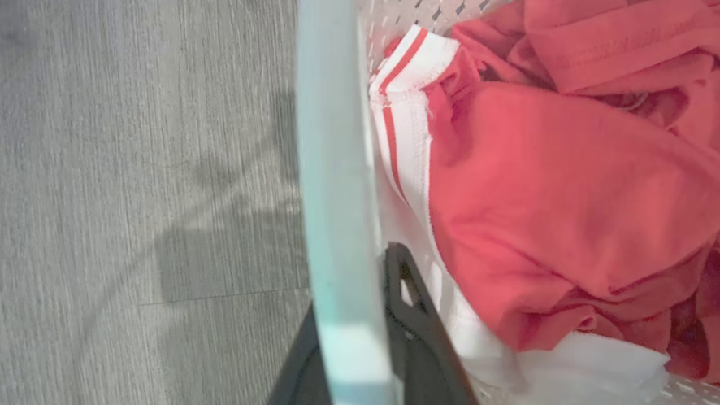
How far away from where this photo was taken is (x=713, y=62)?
153 mm

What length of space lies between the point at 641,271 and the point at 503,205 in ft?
0.23

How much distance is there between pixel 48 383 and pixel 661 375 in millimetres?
334

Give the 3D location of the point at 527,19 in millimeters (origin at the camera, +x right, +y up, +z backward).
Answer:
(70, 77, -163)

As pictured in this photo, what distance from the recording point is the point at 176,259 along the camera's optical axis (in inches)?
9.49

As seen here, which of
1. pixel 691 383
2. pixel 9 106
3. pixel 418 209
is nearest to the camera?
pixel 418 209

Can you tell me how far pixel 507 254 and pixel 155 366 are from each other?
21.3 centimetres

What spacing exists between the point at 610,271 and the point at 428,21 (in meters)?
0.13

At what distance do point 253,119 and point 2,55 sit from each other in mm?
149

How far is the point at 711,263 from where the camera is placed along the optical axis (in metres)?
0.19

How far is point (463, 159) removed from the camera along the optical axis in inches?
6.36

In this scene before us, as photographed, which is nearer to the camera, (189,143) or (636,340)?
(636,340)

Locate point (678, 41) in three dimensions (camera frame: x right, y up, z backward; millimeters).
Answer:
(126, 64, -147)

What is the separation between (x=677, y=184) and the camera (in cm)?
15.9

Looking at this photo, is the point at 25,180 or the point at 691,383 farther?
the point at 25,180

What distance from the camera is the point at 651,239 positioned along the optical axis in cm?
16.1

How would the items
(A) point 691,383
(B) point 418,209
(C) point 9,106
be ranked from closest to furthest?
1. (B) point 418,209
2. (A) point 691,383
3. (C) point 9,106

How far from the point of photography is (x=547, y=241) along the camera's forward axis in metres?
0.16

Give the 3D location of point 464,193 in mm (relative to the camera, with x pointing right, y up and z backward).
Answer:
(42, 4, -160)

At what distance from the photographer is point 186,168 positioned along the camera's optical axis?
0.24m

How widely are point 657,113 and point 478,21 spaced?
0.09 m

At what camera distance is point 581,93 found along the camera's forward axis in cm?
16.2
